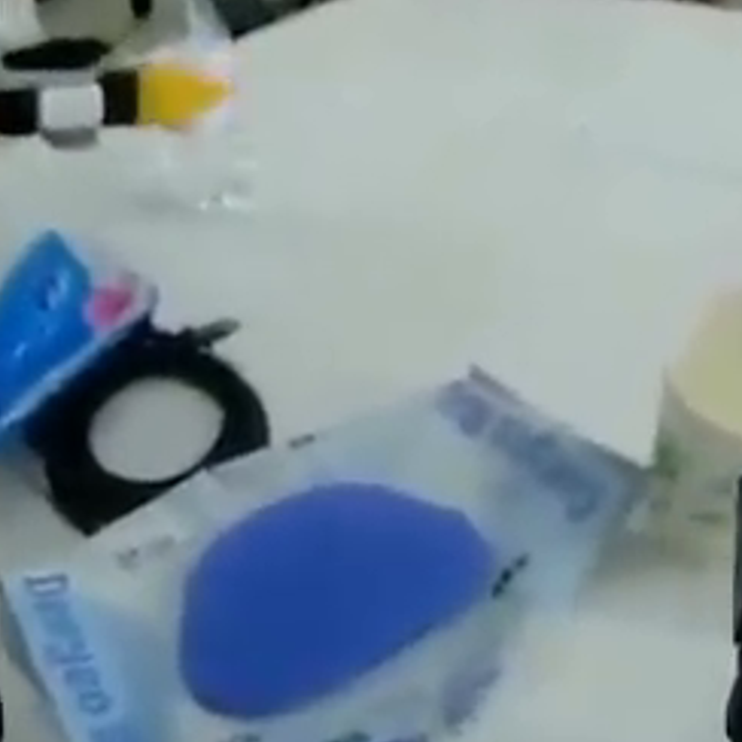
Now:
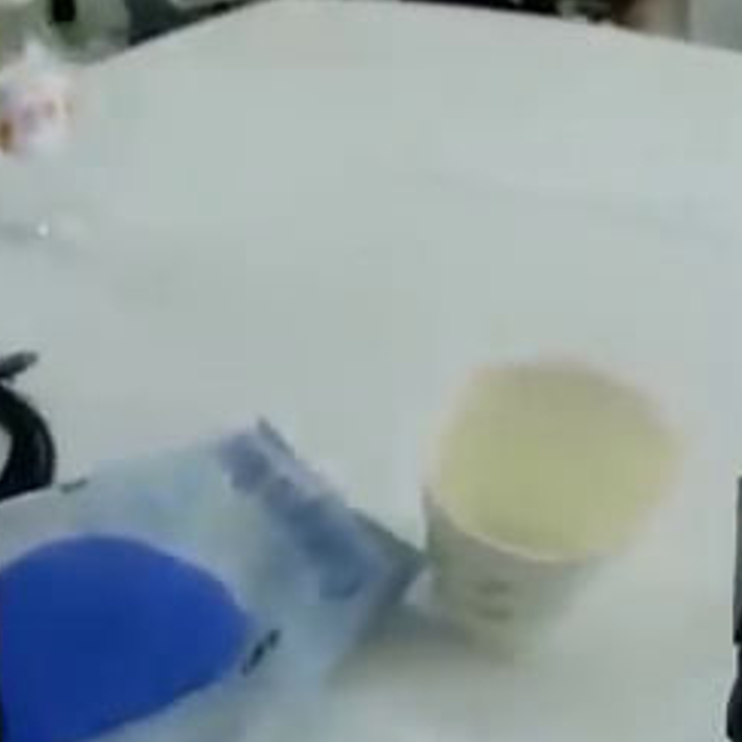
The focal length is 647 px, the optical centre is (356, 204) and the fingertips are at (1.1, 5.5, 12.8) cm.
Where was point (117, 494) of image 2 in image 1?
[345, 445]
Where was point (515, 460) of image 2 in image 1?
[741, 376]
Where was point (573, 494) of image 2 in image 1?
out of view
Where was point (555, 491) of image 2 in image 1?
out of view
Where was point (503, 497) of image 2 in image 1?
[741, 403]
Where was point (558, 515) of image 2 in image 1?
out of view
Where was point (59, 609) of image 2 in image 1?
[305, 557]
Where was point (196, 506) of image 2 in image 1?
[426, 450]
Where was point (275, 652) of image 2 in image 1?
[525, 574]
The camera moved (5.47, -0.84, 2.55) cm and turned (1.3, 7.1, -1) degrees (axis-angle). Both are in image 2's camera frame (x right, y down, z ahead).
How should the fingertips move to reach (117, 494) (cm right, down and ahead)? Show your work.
In image 1: (345, 445)
Lens distortion: too large to triangulate
Estimated depth ~ 21.5 cm
Right of the camera ~ -9.1 cm
Down from the camera ~ 11.0 cm
Offset = (right, down, depth) - fingertips = (-9.1, 11.0, 21.5) - (1.1, 5.5, 12.8) = (-10.2, 5.5, 8.7) cm
Between the fingers? no
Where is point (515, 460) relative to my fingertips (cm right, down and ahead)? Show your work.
In image 1: (741, 376)
Lens distortion: too large to triangulate
Estimated depth ~ 15.2 cm
Right of the camera ~ 4.0 cm
Down from the camera ~ 6.5 cm
Offset = (right, down, depth) - fingertips = (4.0, 6.5, 15.2) - (1.1, 5.5, 12.8) = (2.9, 1.0, 2.4) cm
Between the fingers? no
